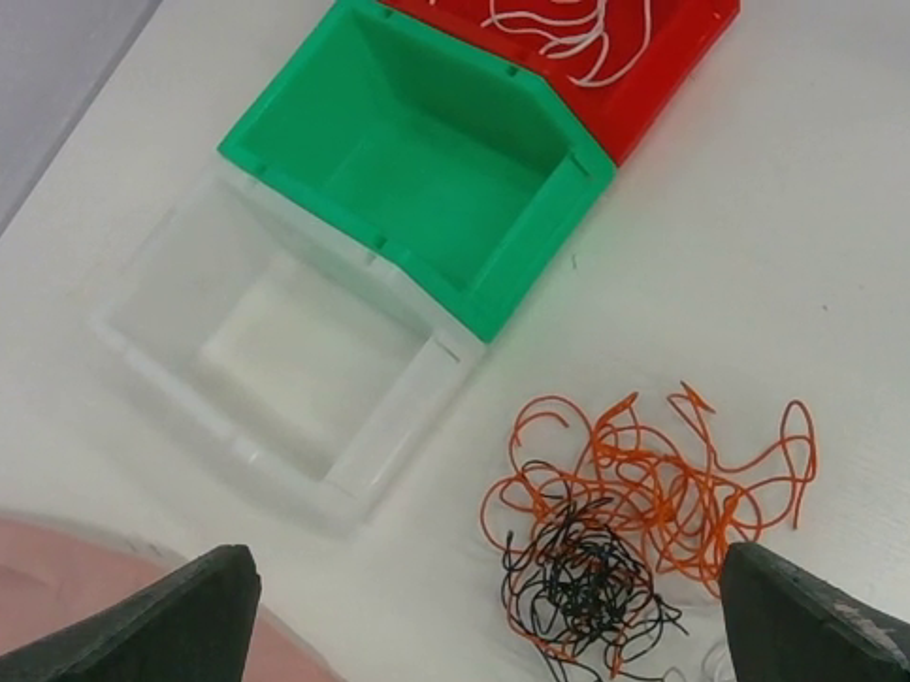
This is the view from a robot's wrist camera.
Q: Is the red bin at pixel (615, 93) to the gripper's left or to its right?
A: right
Q: At what distance from the camera does the red bin appear? Answer in cm. Roughly is fine. Say it as you would aloud.
A: forty-three centimetres
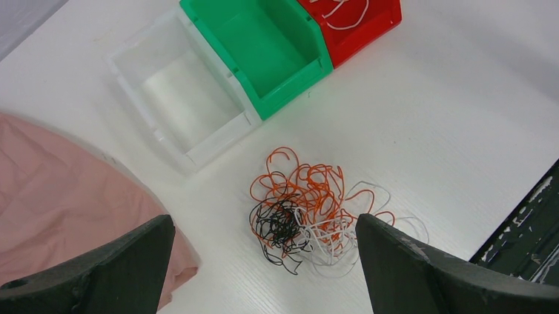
Q: Is the pink cloth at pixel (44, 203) to the gripper's left or to its right?
A: left
Q: At what distance from the camera does the pink cloth appear? Answer in cm. Roughly is fine. Say it as you would aloud.
A: forty-one centimetres
